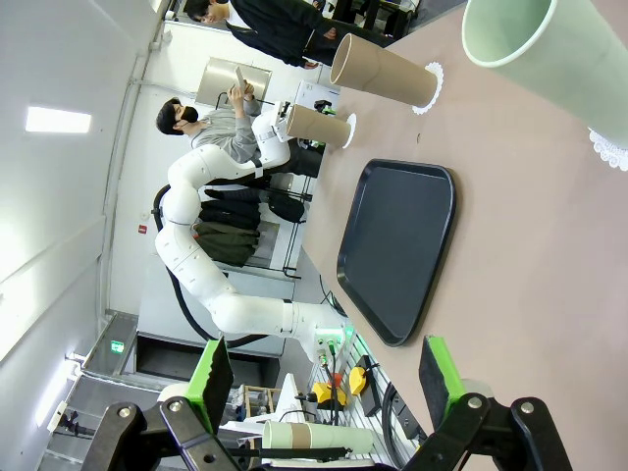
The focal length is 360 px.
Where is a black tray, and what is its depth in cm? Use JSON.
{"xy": [404, 200], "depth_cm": 55.8}
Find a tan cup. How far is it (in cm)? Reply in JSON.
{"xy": [365, 68], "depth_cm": 47.4}
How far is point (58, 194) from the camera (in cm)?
251.5
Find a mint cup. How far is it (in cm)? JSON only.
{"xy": [556, 48], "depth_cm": 13.1}
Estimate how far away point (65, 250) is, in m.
2.784
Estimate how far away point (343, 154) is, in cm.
91.2
